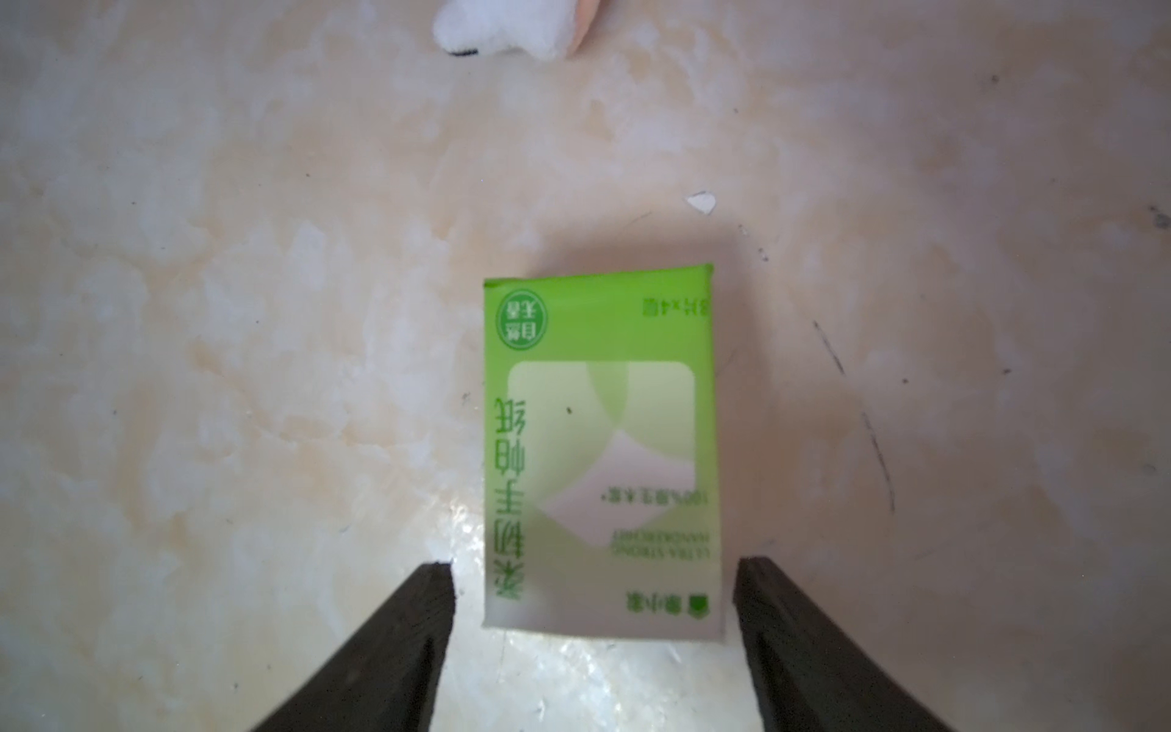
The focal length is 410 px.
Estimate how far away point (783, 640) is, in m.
0.076
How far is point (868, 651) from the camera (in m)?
0.100
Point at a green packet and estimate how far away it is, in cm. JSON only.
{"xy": [599, 382], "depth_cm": 8.6}
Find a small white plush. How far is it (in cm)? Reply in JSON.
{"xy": [477, 26], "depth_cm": 10.6}
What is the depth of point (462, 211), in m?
0.123
